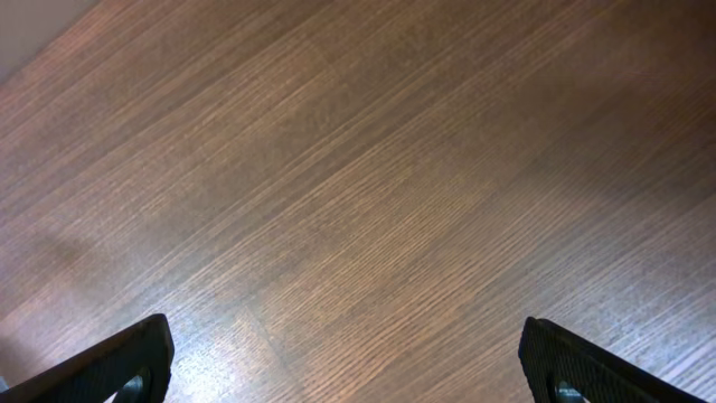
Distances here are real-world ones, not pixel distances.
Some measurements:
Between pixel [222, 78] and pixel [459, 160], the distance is 7.9 inches.
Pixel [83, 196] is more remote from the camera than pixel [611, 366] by 9.0 inches.
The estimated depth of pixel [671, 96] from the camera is 10.6 inches.
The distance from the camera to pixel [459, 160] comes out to 10.9 inches.
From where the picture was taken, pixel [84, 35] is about 12.1 inches away.
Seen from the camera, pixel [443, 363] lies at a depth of 10.4 inches.
